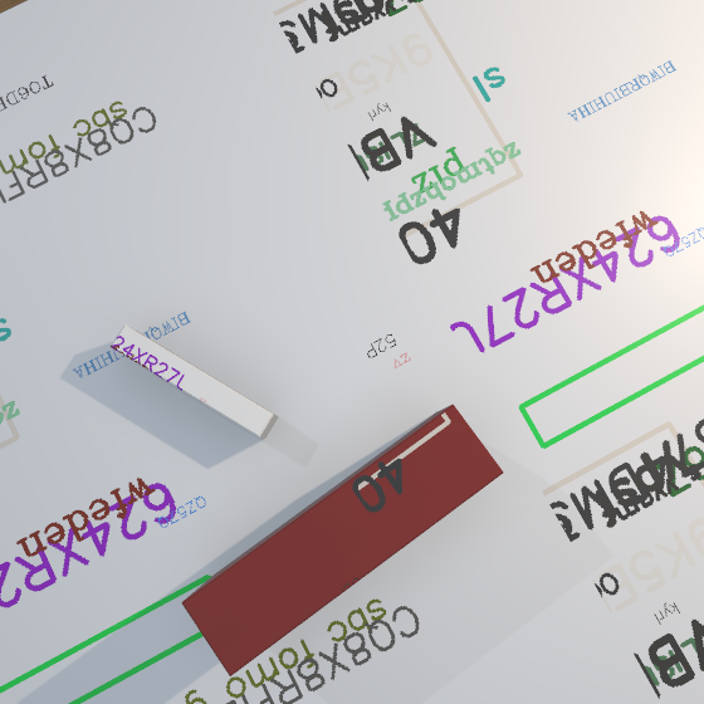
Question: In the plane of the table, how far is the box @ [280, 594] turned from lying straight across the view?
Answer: 36 degrees

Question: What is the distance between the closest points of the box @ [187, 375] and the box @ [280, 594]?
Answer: 0.040 m

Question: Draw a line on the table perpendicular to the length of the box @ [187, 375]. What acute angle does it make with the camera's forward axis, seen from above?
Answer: 31 degrees

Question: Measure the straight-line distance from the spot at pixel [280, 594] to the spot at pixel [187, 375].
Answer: 0.113 m

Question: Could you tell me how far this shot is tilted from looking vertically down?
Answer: 8 degrees

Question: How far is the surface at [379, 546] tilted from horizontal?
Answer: 0 degrees

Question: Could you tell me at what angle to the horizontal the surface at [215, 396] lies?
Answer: 0 degrees

